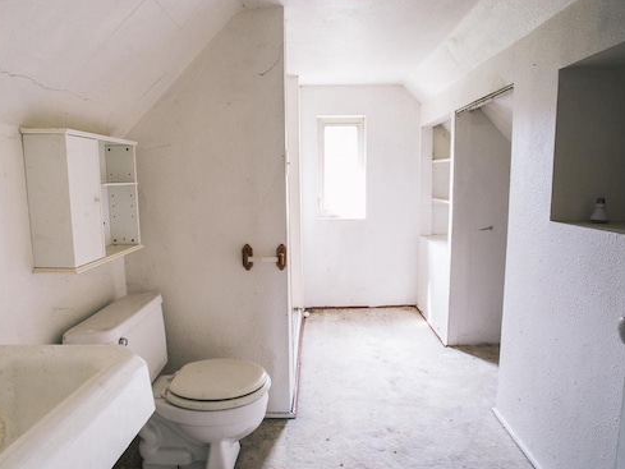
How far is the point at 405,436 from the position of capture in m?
1.96

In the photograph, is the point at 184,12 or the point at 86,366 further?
the point at 184,12

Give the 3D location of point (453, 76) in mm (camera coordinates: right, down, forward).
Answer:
(907, -1020, 2657)

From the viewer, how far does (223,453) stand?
5.44 feet

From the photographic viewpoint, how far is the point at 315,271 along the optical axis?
3.74 metres

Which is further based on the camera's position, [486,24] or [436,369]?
[436,369]

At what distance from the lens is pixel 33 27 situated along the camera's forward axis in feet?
3.63

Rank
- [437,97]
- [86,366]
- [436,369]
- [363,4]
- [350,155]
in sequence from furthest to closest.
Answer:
[350,155]
[437,97]
[436,369]
[363,4]
[86,366]

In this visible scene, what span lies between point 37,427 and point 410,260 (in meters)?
3.27

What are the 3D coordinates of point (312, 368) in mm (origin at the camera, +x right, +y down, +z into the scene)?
(1, 869, 2643)

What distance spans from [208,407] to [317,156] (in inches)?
97.1

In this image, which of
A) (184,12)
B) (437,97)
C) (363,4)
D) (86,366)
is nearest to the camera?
(86,366)

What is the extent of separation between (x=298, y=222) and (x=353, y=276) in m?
0.93

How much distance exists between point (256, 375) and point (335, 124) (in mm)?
2524

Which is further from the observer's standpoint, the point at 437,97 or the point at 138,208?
the point at 437,97

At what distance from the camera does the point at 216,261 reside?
205cm

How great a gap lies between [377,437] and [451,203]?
1608 millimetres

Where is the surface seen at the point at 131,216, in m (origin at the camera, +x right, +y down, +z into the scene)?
(-0.84, -0.08, 1.90)

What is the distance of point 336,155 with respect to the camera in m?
3.70

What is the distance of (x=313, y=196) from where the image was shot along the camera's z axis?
3613 millimetres

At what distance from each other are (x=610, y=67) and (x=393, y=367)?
6.39 feet

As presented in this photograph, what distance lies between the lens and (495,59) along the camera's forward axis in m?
2.09

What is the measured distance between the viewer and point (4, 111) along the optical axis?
1.27m
